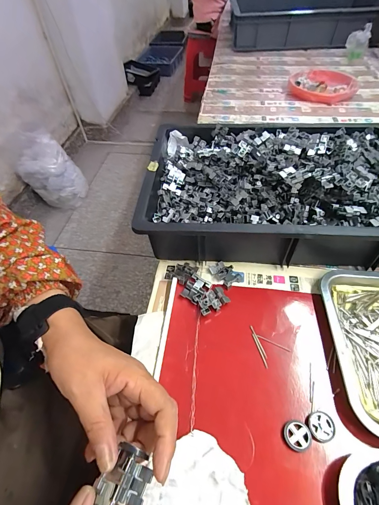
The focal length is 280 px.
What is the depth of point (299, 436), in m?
0.28
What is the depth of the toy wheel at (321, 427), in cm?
29.2
